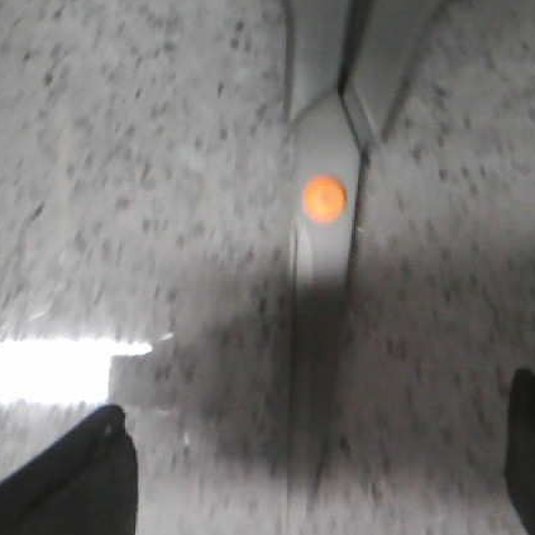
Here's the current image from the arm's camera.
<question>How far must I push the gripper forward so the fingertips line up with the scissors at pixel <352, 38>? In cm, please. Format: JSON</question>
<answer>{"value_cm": 5.4}</answer>
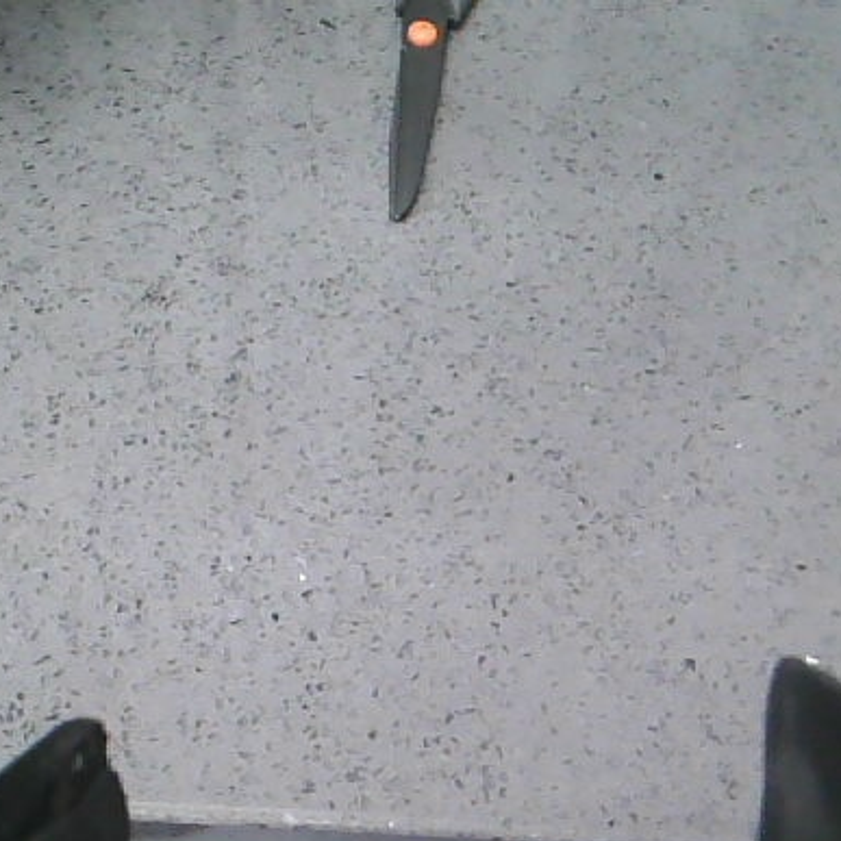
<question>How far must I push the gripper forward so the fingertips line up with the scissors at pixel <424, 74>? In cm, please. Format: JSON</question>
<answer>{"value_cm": 29.3}</answer>
